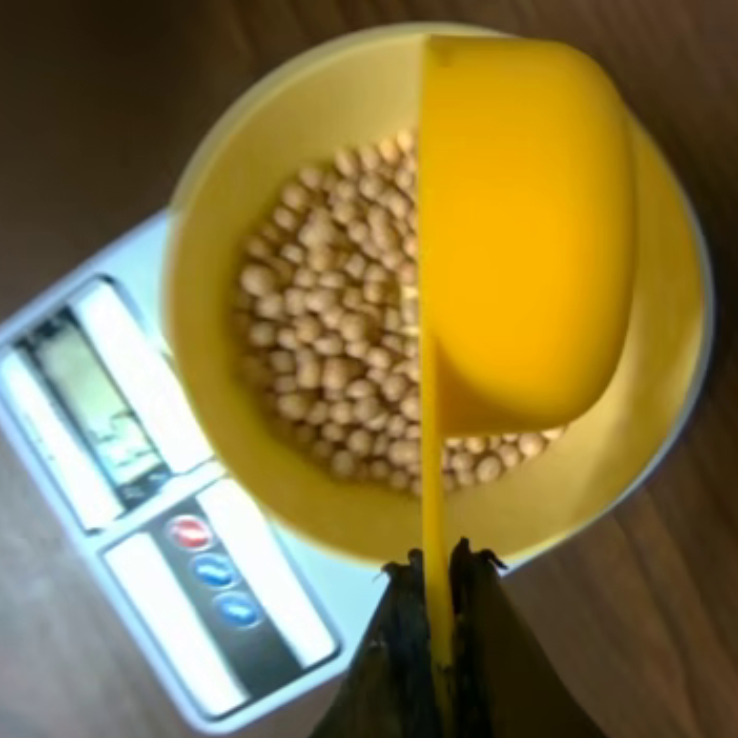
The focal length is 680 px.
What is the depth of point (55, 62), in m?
0.233
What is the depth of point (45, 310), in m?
0.217
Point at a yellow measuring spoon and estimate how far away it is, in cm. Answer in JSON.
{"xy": [526, 211], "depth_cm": 10.2}
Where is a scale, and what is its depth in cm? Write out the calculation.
Location: (247, 608)
Opposite edges: (59, 281), (305, 690)
Size in the image = sqrt((305 - 59)^2 + (690 - 281)^2) = 477 px
Actual size ≈ 15.2 cm
Distance from the camera = focal length * actual size / size in the image = 680 * 15.2 / 477 = 21.7 cm
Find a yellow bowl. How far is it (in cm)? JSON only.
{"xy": [335, 101], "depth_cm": 15.9}
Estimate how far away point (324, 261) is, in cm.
17.4
